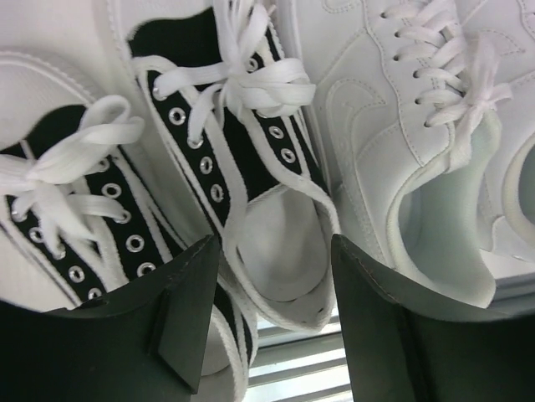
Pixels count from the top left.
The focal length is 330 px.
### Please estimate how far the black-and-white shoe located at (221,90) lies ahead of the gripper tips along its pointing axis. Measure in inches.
2.6

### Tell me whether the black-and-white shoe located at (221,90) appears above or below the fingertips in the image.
Above

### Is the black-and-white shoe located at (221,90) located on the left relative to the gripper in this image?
Yes

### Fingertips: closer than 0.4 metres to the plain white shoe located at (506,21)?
Yes

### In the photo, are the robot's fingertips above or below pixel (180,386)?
Above

